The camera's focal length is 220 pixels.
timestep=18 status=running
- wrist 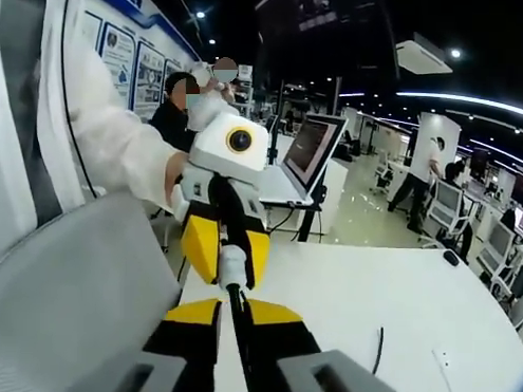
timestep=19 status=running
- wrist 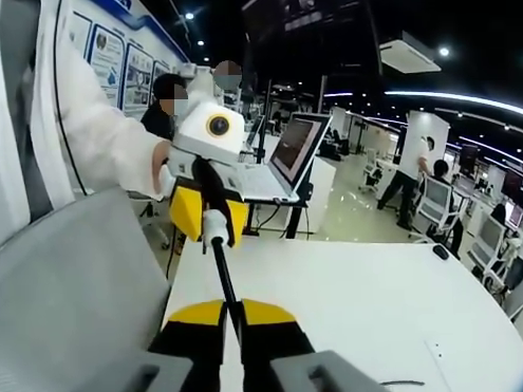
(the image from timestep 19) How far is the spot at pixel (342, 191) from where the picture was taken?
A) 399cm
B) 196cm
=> A
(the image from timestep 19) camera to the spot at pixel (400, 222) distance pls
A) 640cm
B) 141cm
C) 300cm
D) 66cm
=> C
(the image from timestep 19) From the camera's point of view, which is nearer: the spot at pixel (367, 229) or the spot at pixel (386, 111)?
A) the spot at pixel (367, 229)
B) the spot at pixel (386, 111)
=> A
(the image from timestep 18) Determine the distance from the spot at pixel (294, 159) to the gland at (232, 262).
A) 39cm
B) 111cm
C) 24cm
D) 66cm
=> D
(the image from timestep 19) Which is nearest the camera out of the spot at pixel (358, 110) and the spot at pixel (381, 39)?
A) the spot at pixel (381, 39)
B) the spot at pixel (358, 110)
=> A
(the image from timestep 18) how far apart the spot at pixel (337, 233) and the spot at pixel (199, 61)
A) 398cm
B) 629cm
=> A
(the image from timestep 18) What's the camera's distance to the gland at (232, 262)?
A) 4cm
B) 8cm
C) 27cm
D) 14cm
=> D
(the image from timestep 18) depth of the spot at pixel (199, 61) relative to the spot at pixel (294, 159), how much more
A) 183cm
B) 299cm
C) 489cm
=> B
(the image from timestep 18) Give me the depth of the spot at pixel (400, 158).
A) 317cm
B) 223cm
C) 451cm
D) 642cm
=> C
